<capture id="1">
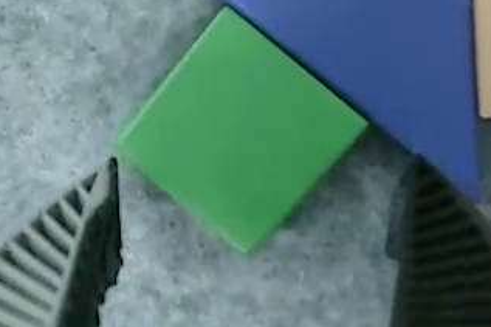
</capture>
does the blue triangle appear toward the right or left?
right

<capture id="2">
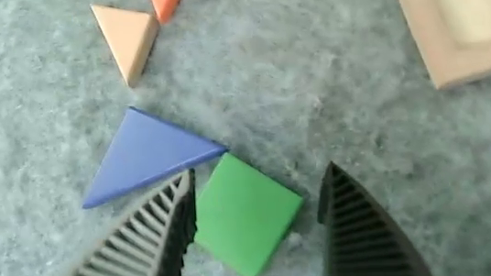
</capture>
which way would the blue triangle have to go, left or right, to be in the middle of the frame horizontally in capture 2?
right

